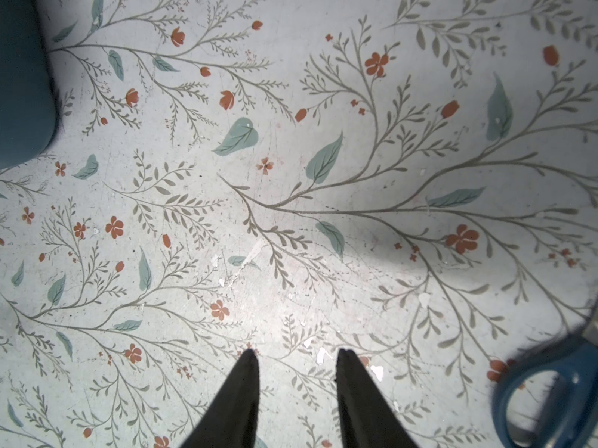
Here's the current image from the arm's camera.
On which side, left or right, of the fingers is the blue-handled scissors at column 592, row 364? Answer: right
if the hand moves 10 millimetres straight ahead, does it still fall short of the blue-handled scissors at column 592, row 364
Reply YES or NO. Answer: YES
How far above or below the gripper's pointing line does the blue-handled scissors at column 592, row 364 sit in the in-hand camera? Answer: down: 30 millimetres
